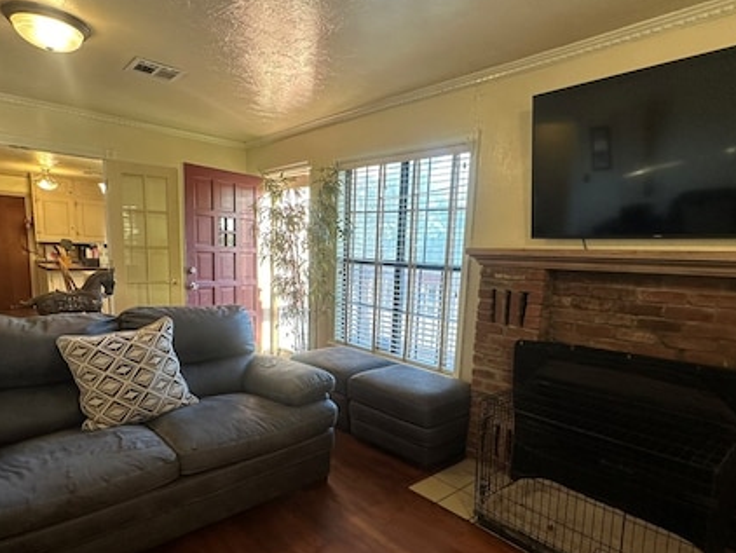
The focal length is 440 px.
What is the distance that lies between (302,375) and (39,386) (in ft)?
3.95

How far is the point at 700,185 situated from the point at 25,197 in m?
9.02

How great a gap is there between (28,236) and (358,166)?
665 centimetres

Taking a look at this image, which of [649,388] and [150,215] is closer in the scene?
[649,388]

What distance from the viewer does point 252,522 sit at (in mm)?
2018

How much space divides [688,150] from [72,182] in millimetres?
8560

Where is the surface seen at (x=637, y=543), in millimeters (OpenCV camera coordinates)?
(1236, 1224, 1820)

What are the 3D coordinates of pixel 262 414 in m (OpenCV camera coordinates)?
(-0.53, 0.71, 2.17)

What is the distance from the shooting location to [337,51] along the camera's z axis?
2.70m

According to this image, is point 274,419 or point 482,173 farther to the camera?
point 482,173

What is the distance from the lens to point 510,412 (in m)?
2.51

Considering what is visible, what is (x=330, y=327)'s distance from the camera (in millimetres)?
4195

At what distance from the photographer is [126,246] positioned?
4.36 m

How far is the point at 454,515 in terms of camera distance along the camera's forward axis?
2.08 metres

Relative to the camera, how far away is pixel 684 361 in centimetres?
192

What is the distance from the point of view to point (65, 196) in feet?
25.1

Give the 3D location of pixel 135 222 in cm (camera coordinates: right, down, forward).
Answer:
(-226, -49, 444)

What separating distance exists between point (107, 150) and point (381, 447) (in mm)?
3682

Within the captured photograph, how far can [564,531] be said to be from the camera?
6.30 feet

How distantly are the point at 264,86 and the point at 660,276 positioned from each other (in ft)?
9.25

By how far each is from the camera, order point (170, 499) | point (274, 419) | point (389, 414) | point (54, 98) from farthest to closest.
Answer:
point (54, 98) > point (389, 414) > point (274, 419) > point (170, 499)

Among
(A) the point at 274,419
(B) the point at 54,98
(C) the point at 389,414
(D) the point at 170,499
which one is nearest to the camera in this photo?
(D) the point at 170,499

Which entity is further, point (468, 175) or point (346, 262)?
point (346, 262)
